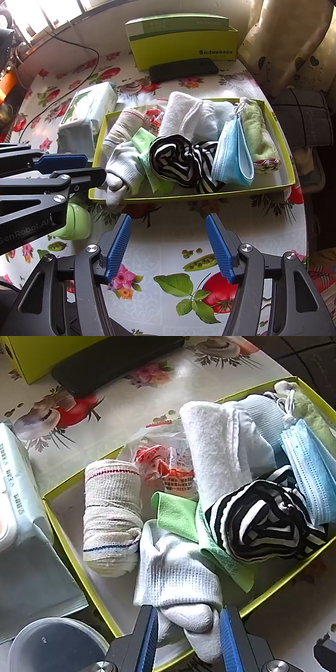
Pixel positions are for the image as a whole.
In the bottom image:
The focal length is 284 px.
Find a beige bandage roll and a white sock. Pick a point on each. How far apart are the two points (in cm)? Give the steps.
Beige bandage roll: pixel (110, 519), depth ~ 18.3 cm
White sock: pixel (184, 583), depth ~ 17.1 cm
Gap across the image ~ 6.3 cm
Depth gap = 18.3 - 17.1 = 1.2 cm
Total distance = sqrt(gap across the image**2 + depth gap**2) = sqrt(6.3**2 + 1.2**2) = 6.4 cm
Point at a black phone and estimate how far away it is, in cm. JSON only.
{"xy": [119, 358], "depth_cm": 28.3}
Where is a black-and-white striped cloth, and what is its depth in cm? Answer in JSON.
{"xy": [262, 524], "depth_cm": 17.5}
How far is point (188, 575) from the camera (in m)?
0.17
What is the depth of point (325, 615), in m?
0.22
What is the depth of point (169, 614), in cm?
16.4
